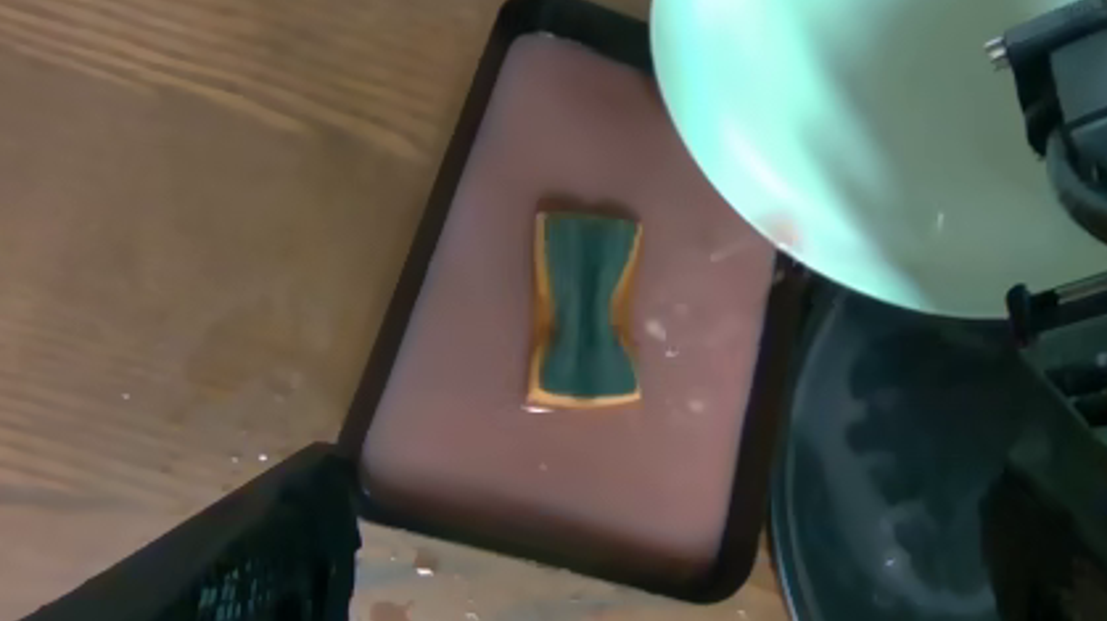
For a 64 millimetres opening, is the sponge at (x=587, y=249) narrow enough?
yes
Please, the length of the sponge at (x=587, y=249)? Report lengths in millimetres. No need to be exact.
It comes to about 94 millimetres.
